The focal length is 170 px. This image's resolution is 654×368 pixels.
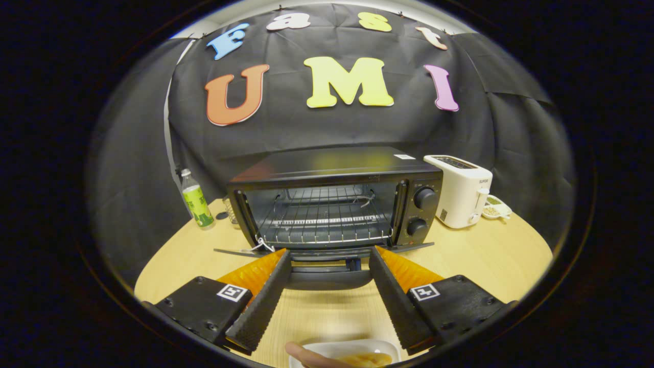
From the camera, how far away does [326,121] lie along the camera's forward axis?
0.562 m

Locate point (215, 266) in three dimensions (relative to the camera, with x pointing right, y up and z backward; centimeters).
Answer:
(-25.0, -18.8, -26.0)

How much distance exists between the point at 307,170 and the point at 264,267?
16.0 centimetres

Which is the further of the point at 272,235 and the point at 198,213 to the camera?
the point at 198,213

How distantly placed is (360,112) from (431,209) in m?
0.498

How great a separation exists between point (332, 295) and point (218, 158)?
667 millimetres

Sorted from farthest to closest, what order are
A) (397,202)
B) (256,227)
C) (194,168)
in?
(194,168), (256,227), (397,202)

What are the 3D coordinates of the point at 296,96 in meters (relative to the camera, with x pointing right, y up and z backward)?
(-0.131, 0.407, -0.530)

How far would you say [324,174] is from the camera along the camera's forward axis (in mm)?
214

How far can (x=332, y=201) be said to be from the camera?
440 mm

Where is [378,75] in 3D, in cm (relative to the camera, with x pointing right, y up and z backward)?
(20.2, 55.9, -52.1)

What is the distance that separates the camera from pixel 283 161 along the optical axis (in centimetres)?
30.0

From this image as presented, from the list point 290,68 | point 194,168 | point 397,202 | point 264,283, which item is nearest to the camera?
point 264,283

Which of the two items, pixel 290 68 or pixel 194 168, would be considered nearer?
pixel 290 68

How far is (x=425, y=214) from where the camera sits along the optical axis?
0.237 metres

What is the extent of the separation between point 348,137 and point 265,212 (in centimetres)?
42.8

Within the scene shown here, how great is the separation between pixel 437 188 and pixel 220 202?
68.3 cm

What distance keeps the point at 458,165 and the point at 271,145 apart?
59.7 centimetres

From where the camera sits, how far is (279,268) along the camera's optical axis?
11.0 cm

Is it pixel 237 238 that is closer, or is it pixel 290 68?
pixel 237 238

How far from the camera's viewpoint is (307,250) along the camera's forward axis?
28.6 centimetres

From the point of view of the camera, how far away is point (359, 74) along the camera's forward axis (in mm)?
520

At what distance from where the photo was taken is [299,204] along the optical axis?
42.9cm
